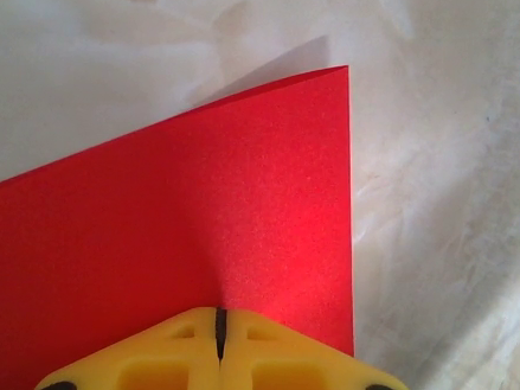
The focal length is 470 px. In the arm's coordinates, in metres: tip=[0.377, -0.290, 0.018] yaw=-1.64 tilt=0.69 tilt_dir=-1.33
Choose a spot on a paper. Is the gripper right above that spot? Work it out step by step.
Paper: at (143, 219)
Going straight down, the gripper lands at: (214, 328)
Error right in the picture ≈ -0.016 m
Error up in the picture ≈ 0.028 m
Picture right, in the arm's axes = (cos(yaw), sin(yaw)) = (cos(-1.64), sin(-1.64)) = (-0.069, -0.998)
Picture up, in the arm's axes = (-sin(yaw), cos(yaw)) = (0.998, -0.069)
Move = error right × picture right + error up × picture up = -0.016 × (-0.069, -0.998) + 0.028 × (0.998, -0.069) = (0.029, 0.014) m
Target = tip + move = (0.377, -0.290) + (0.029, 0.014) = (0.406, -0.276) m
Length of the move = √(0.029² + 0.014²) = 0.032 m
Lined up (within 0.02 m)? 0.032 ≥ 0.02, so no
